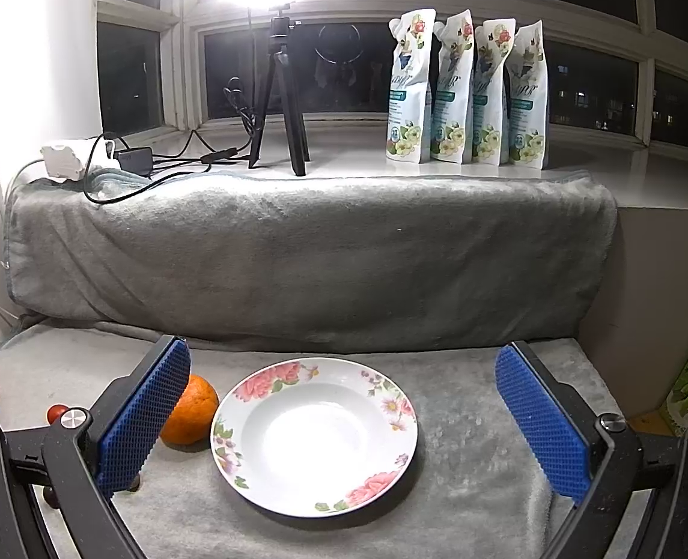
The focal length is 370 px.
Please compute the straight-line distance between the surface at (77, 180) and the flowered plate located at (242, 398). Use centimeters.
39.4
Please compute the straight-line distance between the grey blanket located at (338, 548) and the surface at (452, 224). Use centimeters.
31.3
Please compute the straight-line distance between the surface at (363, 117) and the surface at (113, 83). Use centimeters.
73.5
